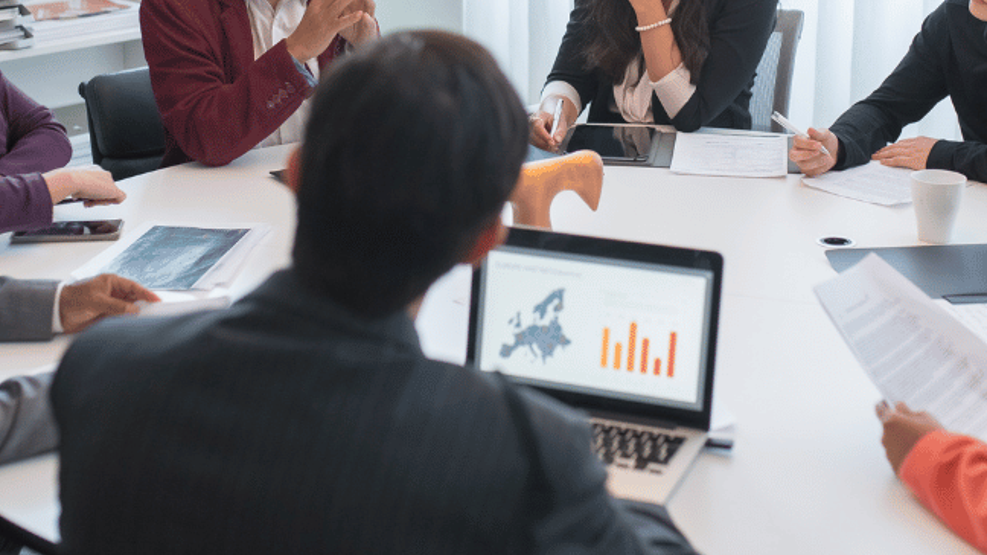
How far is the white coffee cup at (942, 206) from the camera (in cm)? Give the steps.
Endpoints: (939, 169), (939, 244)
True span ≈ 11.3 cm
Span in the image = 244 - 169 = 75 px
Focal length ≈ 1320 px
Depth = focal length × true span / span in the image = 1320 × 11.3 / 75 = 198.9 cm
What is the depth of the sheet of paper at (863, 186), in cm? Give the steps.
Endpoints: (804, 177), (910, 202)
True span ≈ 18.9 cm
Span in the image = √((910 - 804)² + (202 - 177)²) = 109 px
Depth = focal length × true span / span in the image = 1320 × 18.9 / 109 = 228.9 cm
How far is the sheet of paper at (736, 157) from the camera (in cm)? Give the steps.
Endpoints: (673, 152), (787, 155)
True span ≈ 21.0 cm
Span in the image = √((787 - 673)² + (155 - 152)²) = 114 px
Depth = focal length × true span / span in the image = 1320 × 21.0 / 114 = 243.2 cm
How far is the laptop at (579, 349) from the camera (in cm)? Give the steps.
Endpoints: (613, 238), (613, 493)
True span ≈ 27.1 cm
Span in the image = 493 - 238 = 255 px
Depth = focal length × true span / span in the image = 1320 × 27.1 / 255 = 140.3 cm
